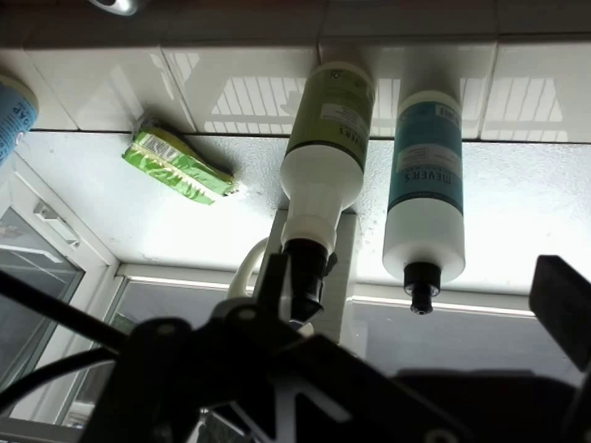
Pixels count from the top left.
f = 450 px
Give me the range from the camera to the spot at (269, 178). 55.9 cm.
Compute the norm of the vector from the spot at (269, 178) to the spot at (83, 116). 22.3 cm.
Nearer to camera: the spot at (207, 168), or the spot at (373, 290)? The spot at (207, 168).
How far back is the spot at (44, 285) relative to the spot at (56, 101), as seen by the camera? 19.2 cm.
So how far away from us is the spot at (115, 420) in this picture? 8.3 cm.
